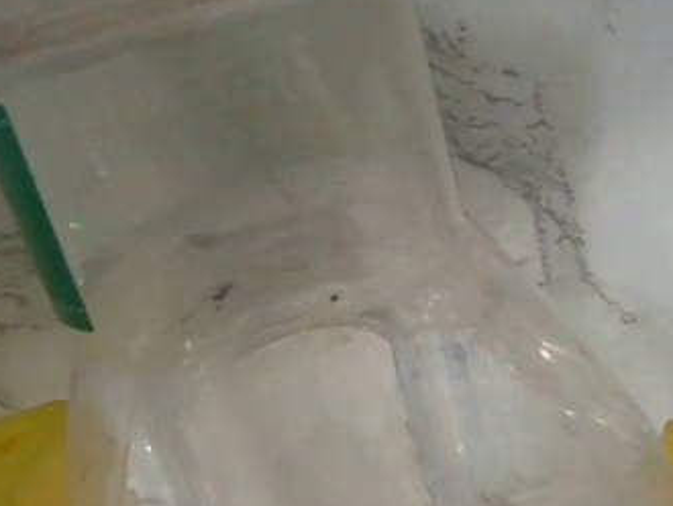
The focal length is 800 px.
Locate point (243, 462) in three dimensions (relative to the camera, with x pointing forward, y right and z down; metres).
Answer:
(0.113, -0.013, 0.029)

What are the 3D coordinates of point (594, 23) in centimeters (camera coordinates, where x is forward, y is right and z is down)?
(11.9, 4.0, -3.5)

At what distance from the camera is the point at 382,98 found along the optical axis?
10.8cm

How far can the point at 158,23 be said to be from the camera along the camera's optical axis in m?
0.09

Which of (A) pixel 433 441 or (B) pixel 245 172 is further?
(A) pixel 433 441

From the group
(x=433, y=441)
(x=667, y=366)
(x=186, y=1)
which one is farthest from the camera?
(x=667, y=366)

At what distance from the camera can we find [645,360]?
0.14 meters

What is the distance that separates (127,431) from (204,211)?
0.101 ft

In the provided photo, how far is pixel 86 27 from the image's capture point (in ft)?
0.30

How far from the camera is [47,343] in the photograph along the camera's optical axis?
0.10 m

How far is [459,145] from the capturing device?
0.12m

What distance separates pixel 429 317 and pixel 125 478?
47 mm

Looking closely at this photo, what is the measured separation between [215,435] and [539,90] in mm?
69

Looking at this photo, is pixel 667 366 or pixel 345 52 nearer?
pixel 345 52

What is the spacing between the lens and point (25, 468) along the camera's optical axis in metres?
0.08

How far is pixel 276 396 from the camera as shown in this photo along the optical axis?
112 millimetres
